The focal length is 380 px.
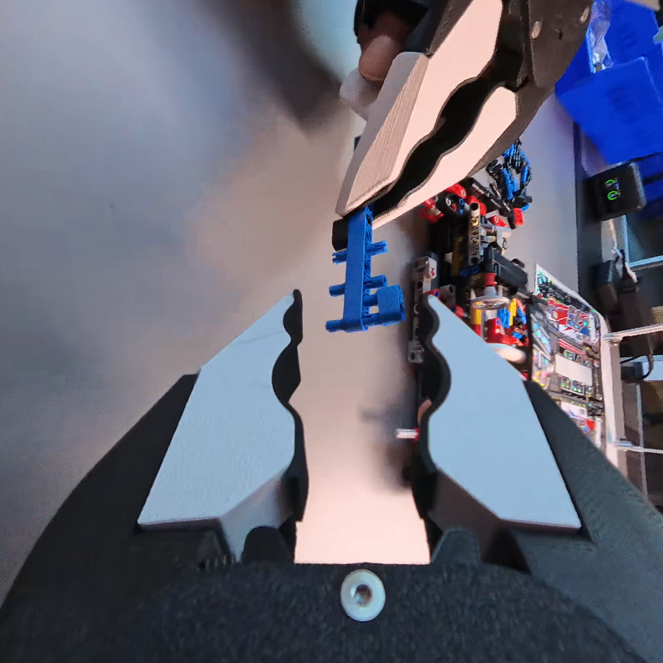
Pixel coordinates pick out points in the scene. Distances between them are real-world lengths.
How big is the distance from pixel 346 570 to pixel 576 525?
39mm

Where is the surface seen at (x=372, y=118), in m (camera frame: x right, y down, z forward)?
(0.017, -0.085, 0.149)

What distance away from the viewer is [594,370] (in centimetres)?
43.8

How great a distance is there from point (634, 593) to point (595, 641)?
0.043ft

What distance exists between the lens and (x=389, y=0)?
5.82 inches

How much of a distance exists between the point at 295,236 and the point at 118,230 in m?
0.081

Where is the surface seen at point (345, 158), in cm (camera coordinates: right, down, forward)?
(1.0, -10.7, 23.2)

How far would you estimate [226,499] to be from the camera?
0.220 feet

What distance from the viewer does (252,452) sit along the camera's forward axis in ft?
0.247

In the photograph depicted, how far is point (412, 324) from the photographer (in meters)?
0.251

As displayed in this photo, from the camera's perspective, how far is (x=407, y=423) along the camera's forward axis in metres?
0.236

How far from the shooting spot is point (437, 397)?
9.8 centimetres

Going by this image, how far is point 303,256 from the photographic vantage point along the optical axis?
20.3cm

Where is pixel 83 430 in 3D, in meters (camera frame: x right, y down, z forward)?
(-0.083, 0.033, 0.136)

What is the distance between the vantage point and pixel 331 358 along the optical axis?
0.205 metres

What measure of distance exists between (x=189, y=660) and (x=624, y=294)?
648 mm
